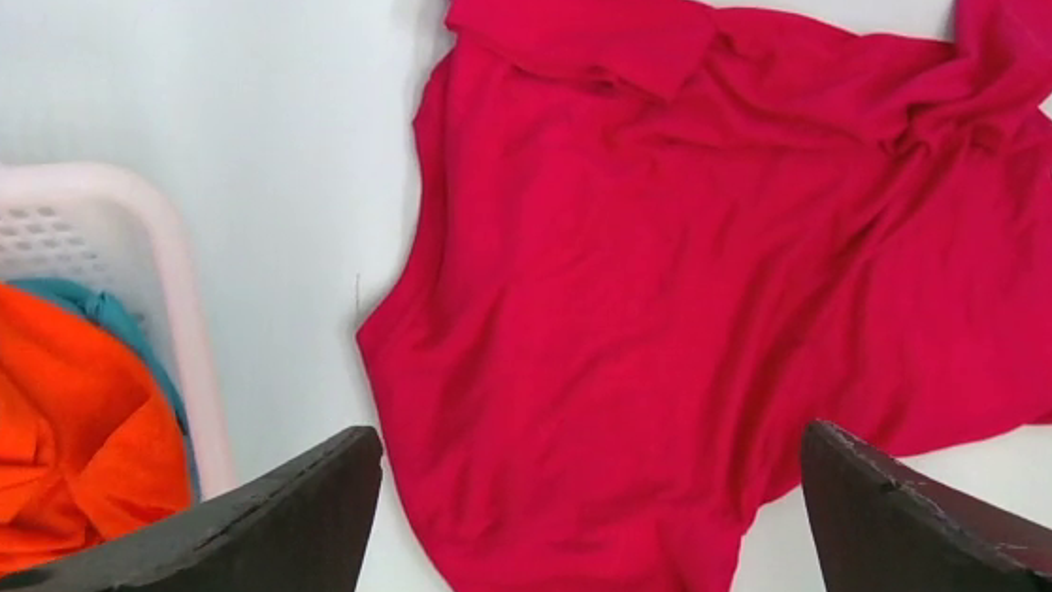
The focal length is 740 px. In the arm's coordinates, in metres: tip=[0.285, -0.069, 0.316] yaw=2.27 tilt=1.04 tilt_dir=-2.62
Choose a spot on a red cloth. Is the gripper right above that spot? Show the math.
Red cloth: at (713, 230)
Where the gripper would land: (451, 446)
Gap right in the picture ≈ 0.174 m
Gap up in the picture ≈ 0.143 m
Picture right, in the arm's axes = (cos(yaw), sin(yaw)) = (cos(2.27), sin(2.27)) = (-0.644, 0.765)
Picture up, in the arm's axes = (-sin(yaw), cos(yaw)) = (-0.765, -0.644)
Move = gap right * picture right + gap up * picture up = 0.174 * (-0.644, 0.765) + 0.143 * (-0.765, -0.644) = (-0.221, 0.041) m
Target = tip + move = (0.285, -0.069) + (-0.221, 0.041) = (0.064, -0.028) m
Length of the move = sqrt((-0.221)^2 + 0.041^2) = 0.225 m
Lined up (within 0.02 m)? 0.225 >= 0.02, so no
